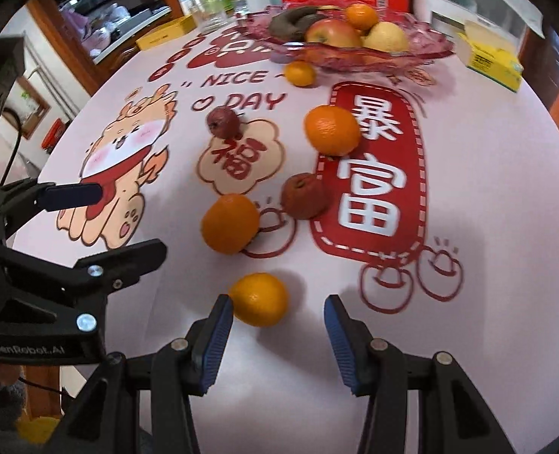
Work out how far the tabletop at (277, 414) is from the camera's viewpoint. Roughly is fine. Answer in a sentence.
=> The range from the camera to the tabletop at (277, 414) is 4 inches.
dist the spot at pixel (442, 73) to the tabletop at (277, 414)? Roughly is fine. Answer in a sentence.
=> From the spot at pixel (442, 73) to the tabletop at (277, 414) it is 17 inches.
Depth-wise, which is further back, the spot at pixel (193, 70) or the spot at pixel (444, 189)? Answer in a sentence.
=> Of the spot at pixel (193, 70) and the spot at pixel (444, 189), the camera is farther from the spot at pixel (193, 70).
Give the depth of the spot at pixel (123, 145) relative to the camera. Roughly is fine. Answer in a sentence.
=> The distance between the camera and the spot at pixel (123, 145) comes out to 10 inches.
How far into the scene is the spot at pixel (442, 73), counting from the camera? Roughly is fine. Answer in a sentence.
=> The picture puts the spot at pixel (442, 73) at a depth of 9 inches.
how far is it the spot at pixel (444, 189) to the spot at pixel (391, 289)
Roughly is fine. Answer in a sentence.
=> distance from the spot at pixel (444, 189) to the spot at pixel (391, 289) is roughly 4 inches
What's the camera depth reading for the spot at pixel (359, 404)? Roughly is fine. Answer in a sentence.
=> Judging by eye, the spot at pixel (359, 404) is 4 inches from the camera.
The spot at pixel (391, 289) is how far from the camera? Roughly is fine. Answer in a sentence.
=> The camera is separated from the spot at pixel (391, 289) by 5 inches.
